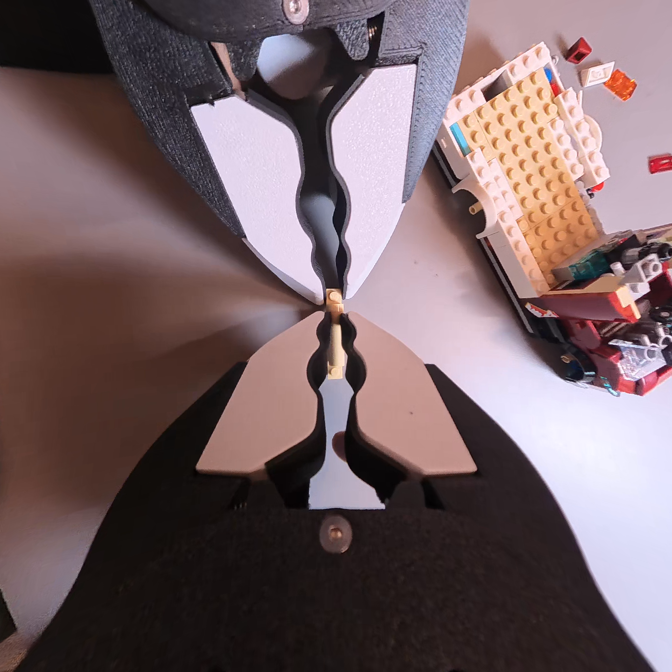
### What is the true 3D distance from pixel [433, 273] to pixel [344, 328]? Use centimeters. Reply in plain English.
Pixel [433, 273] and pixel [344, 328] sit about 7.5cm from each other.

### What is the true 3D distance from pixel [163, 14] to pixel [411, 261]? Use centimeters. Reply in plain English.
Pixel [163, 14] and pixel [411, 261] sit about 13.0cm from each other.

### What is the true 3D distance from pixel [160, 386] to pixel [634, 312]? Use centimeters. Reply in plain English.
Pixel [160, 386] and pixel [634, 312] sit about 22.1cm from each other.

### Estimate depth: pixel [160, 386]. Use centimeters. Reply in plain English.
Pixel [160, 386] has a depth from the camera of 15.0cm.

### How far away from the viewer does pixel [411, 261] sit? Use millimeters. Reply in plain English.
Looking through the camera, pixel [411, 261] is about 161mm away.

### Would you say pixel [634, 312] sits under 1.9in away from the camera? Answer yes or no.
No.

